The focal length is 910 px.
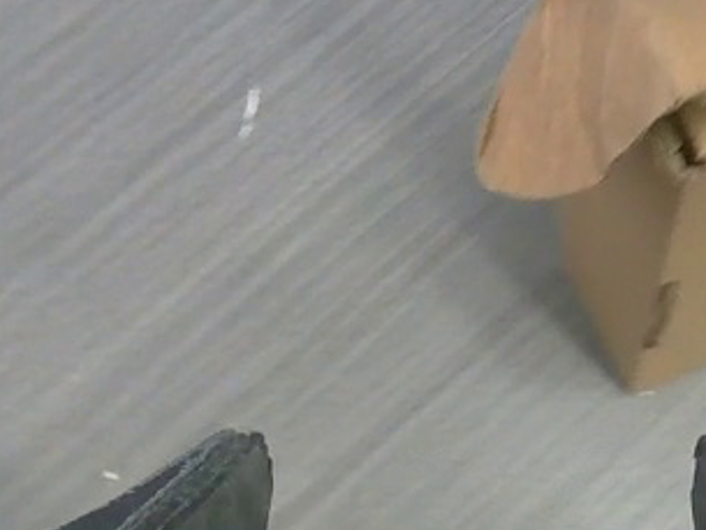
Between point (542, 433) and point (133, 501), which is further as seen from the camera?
point (542, 433)

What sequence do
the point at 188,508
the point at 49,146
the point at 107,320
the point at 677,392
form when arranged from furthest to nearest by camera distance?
the point at 49,146, the point at 107,320, the point at 677,392, the point at 188,508

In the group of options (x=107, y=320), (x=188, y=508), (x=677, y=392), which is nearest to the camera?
(x=188, y=508)

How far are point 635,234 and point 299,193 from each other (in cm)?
18.3

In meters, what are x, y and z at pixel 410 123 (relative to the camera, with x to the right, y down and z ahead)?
(0.025, -0.058, 0.386)

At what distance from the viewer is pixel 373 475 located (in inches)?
13.49

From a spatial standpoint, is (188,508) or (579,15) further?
(579,15)

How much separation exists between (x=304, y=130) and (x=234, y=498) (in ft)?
0.91

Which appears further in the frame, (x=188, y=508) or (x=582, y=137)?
(x=582, y=137)

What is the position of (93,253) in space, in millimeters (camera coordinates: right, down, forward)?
(-104, -4, 395)

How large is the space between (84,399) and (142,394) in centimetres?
2.3

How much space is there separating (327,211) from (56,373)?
125mm

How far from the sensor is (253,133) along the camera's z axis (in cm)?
39.8

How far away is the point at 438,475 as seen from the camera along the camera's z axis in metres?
0.34

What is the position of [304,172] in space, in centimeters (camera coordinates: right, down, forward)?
(-1.9, -3.7, 38.8)

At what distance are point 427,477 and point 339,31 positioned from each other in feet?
0.64

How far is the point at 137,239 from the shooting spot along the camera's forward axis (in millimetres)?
393

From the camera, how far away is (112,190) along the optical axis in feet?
1.32

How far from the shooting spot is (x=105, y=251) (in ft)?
1.29

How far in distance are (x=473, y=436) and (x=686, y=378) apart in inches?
3.32

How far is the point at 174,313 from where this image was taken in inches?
14.93

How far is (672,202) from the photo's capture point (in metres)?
0.19

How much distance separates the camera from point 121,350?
14.90 inches
